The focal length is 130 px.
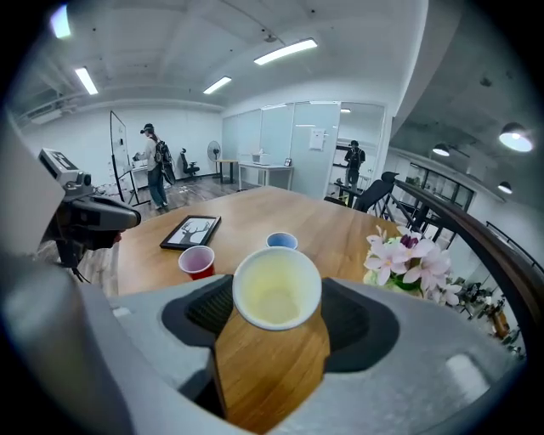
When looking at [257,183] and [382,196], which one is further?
[257,183]

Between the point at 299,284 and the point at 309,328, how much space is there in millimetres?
179

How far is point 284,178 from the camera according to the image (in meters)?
3.452

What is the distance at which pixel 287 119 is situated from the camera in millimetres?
2862

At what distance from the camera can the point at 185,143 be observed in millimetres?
3727

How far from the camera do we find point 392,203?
205.9cm

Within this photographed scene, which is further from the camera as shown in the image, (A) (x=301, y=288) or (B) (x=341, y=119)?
(B) (x=341, y=119)

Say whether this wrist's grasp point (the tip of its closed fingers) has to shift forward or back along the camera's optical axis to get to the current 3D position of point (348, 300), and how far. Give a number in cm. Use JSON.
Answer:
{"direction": "back", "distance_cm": 5.1}

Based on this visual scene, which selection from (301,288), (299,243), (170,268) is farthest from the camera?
(299,243)

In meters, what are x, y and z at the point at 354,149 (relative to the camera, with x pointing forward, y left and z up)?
(3.073, -2.227, 1.811)

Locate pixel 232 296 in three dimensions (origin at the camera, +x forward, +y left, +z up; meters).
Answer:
(0.083, 0.032, -0.061)

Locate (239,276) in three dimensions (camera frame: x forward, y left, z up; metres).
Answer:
(0.094, 0.029, -0.050)

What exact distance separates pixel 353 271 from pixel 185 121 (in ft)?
18.960

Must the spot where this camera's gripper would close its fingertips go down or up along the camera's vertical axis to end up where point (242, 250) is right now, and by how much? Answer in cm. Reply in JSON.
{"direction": "down", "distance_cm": 5.5}

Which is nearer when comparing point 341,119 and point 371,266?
point 371,266

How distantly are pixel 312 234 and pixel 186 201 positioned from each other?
299.1 centimetres

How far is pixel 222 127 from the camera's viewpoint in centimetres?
432.5

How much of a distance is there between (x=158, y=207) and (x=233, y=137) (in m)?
3.455

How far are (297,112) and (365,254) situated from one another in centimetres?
350.9

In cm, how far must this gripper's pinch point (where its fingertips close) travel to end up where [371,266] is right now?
19.8

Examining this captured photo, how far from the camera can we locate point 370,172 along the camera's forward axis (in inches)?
114.34

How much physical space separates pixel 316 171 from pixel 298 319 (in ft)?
10.478

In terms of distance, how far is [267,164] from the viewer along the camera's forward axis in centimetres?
296.3

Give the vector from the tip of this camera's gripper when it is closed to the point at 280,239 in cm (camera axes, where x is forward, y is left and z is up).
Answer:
(21.5, -2.1, -1.2)

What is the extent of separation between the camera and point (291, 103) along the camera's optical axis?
2643mm

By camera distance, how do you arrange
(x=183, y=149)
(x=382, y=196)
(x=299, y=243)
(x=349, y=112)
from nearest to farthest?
(x=299, y=243), (x=382, y=196), (x=349, y=112), (x=183, y=149)

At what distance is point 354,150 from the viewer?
10.128 ft
